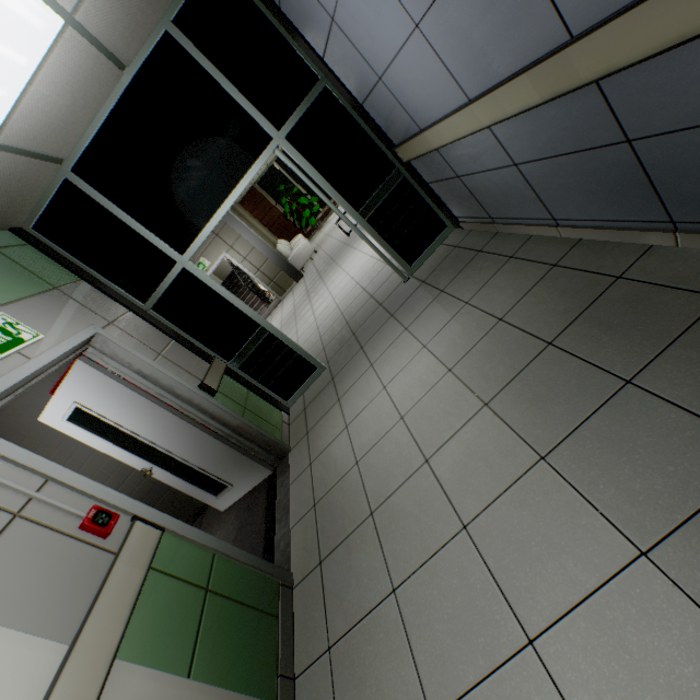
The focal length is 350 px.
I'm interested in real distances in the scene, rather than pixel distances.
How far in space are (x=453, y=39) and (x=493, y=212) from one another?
1.51m

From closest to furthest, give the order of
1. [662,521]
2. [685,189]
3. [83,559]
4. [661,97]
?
[662,521] → [661,97] → [685,189] → [83,559]

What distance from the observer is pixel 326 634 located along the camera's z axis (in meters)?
1.93

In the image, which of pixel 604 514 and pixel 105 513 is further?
pixel 105 513

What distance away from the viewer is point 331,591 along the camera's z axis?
210cm

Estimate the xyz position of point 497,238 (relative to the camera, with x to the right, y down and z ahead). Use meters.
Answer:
(1.35, -1.02, 3.21)

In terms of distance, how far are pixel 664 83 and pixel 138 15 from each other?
359 cm

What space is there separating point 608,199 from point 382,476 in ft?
6.93

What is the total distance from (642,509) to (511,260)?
2044 millimetres

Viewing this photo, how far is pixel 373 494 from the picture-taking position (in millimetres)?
2344

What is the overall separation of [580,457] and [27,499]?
256cm

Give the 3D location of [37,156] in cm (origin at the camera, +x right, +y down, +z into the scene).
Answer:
(-260, -161, 291)

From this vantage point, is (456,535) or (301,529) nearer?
(456,535)

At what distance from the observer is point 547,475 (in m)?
1.57

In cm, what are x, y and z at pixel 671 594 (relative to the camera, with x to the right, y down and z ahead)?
(98, 75, 107)

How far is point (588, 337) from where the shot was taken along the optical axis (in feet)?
6.04

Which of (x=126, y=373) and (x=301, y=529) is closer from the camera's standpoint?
(x=301, y=529)

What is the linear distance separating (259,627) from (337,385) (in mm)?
2246

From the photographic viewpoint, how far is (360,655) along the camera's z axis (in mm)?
1708

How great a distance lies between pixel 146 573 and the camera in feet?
5.74

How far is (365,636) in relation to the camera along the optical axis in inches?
68.9

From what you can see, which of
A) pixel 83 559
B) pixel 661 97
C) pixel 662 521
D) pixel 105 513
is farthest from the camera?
pixel 105 513

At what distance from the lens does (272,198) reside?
1562cm
